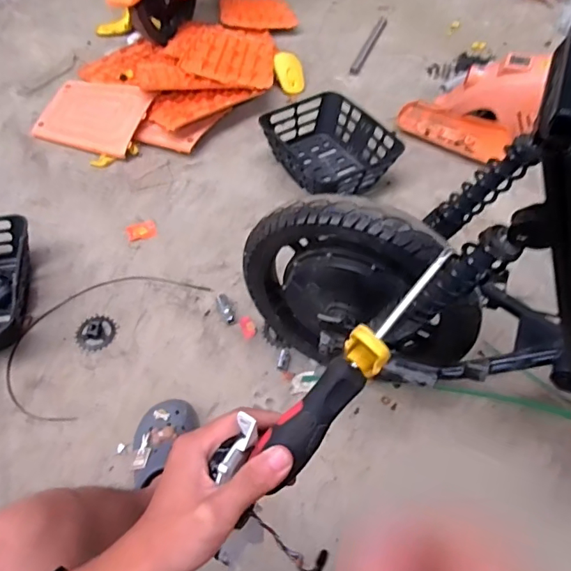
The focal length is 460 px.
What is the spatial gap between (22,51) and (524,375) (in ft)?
5.958

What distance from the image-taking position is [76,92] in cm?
136.4

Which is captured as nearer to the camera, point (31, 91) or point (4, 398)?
point (4, 398)

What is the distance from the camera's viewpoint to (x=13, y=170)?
3.941 ft

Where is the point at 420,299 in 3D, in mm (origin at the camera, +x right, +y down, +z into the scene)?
(162, 18, 582)

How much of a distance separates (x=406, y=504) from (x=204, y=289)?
575 millimetres

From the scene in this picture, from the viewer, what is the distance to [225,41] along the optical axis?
1.514m

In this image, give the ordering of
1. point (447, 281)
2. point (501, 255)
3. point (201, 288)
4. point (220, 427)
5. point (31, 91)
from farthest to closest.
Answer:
point (31, 91)
point (201, 288)
point (447, 281)
point (501, 255)
point (220, 427)

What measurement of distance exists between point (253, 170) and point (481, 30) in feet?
3.564

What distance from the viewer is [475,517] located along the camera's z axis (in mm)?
778

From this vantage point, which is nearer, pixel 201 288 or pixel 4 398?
pixel 4 398

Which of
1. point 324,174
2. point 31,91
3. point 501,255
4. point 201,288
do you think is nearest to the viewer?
point 501,255

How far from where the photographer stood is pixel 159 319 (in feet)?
3.208

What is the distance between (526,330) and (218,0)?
166.5 centimetres

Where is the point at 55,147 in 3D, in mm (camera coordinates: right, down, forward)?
(-657, -393, 1278)

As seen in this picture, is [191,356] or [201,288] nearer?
[191,356]

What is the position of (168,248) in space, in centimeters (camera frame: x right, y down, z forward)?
(-28.1, -8.7, 109.6)

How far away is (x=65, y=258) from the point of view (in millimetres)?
1062

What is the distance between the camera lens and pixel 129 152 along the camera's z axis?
1252 mm

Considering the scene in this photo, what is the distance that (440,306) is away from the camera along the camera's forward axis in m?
0.569

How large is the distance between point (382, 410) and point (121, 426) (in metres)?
0.486

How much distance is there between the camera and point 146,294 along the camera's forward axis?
3.313 feet

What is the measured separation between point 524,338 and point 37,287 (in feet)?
3.126
